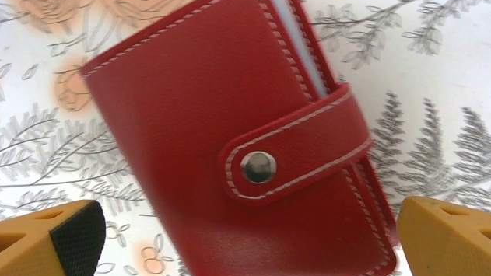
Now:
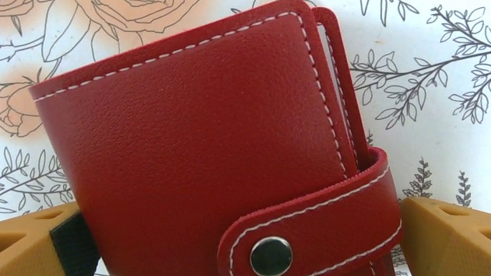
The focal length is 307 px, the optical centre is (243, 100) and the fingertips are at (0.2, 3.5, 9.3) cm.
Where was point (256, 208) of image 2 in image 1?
[242, 132]
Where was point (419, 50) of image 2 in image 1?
[371, 0]
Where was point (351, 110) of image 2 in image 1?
[318, 55]
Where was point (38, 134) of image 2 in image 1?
[88, 108]
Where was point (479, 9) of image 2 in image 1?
out of view
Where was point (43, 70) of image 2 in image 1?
[86, 57]
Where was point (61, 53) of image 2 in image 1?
[97, 43]
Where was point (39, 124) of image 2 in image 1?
[88, 99]
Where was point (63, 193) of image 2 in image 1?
[109, 152]
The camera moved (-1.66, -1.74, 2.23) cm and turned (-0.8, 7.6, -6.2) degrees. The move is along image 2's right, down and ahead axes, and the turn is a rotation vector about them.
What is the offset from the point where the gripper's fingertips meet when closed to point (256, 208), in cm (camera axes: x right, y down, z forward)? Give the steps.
In image 1: (242, 132)
Lens distortion: small
Without the rotation = (242, 132) rotated by (0.8, -7.6, 6.2) degrees = (198, 125)
Disparity in y = 125 - 208 = -83 px
Pixels from centre = 125 - 100 = 25 px
Depth = (focal length * move down - pixels from centre * move ahead) / disparity = (307 * (-1.74) - 25 * 2.23) / (-83) = (-534.18 - 55.75) / (-83) = -589.93 / (-83) = 7.1 cm
Right of the camera = (x - centre x) * depth / focal length = (256 - 243) * 7.1 / 307 = 0.3 cm
Down from the camera = (y - centre y) * depth / focal length = (208 - 100) * 7.1 / 307 = 2.5 cm
From the fingertips = (right, down, depth) - fingertips = (0.3, 2.5, 7.1) - (0.2, 3.5, 9.3) = (0.1, -1.0, -2.2) cm
Is that point where the fingertips would close? no
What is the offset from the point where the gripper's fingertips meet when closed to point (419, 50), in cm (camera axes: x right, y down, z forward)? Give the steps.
In image 1: (371, 0)
Lens distortion: small
Without the rotation = (371, 0) rotated by (0.8, -7.6, 6.2) degrees = (336, 12)
Disparity in x = 336 - 419 = -83 px
Pixels from centre = 336 - 243 = 93 px
Depth = (focal length * move right - pixels from centre * move ahead) / disparity = (307 * (-1.66) - 93 * 2.23) / (-83) = (-509.62 - 207.39) / (-83) = -717.01 / (-83) = 8.6 cm
Right of the camera = (x - centre x) * depth / focal length = (419 - 243) * 8.6 / 307 = 4.9 cm
Down from the camera = (y - centre y) * depth / focal length = (50 - 100) * 8.6 / 307 = -1.4 cm
From the fingertips = (right, down, depth) - fingertips = (4.9, -1.4, 8.6) - (0.2, 3.5, 9.3) = (4.7, -4.9, -0.7) cm
Is that point where the fingertips would close? no
